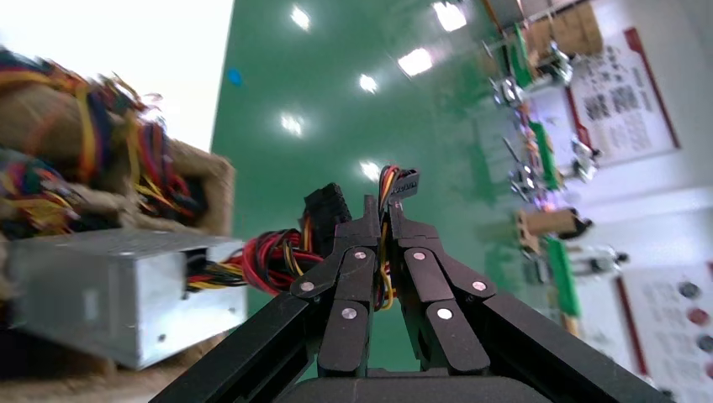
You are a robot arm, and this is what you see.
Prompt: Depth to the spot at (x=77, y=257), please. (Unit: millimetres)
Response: Maybe 258 mm.

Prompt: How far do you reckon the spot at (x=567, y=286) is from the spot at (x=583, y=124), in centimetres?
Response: About 222.5 cm apart.

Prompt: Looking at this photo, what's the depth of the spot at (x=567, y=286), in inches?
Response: Around 176.2 in.

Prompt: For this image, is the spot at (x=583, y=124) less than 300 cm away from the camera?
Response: nope

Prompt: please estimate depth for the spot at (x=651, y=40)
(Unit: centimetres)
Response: Close to 458.6 cm.

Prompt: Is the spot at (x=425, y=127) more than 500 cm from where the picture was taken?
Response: nope

